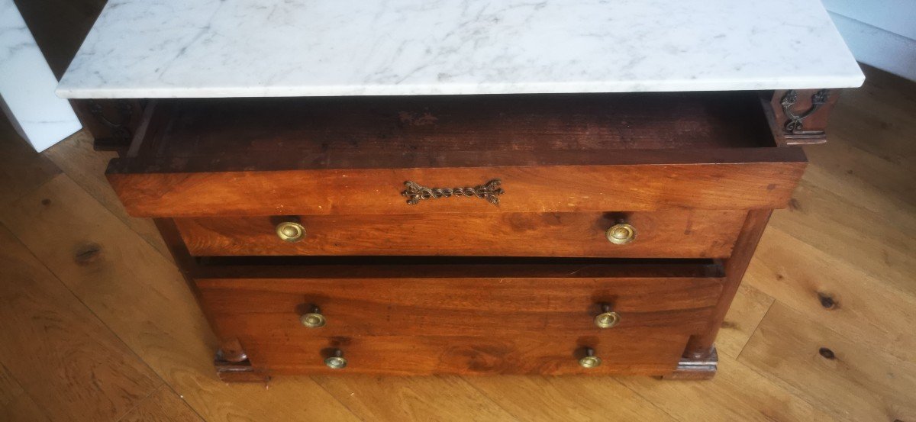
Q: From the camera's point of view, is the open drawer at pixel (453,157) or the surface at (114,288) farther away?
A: That would be the surface at (114,288).
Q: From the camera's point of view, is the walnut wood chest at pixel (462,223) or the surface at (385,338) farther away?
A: That would be the surface at (385,338).
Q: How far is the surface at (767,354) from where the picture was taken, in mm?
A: Depth: 1751 mm.
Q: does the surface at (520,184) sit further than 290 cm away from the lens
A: no
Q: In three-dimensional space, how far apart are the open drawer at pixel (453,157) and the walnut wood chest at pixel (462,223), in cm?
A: Straight line: 14.8 cm.
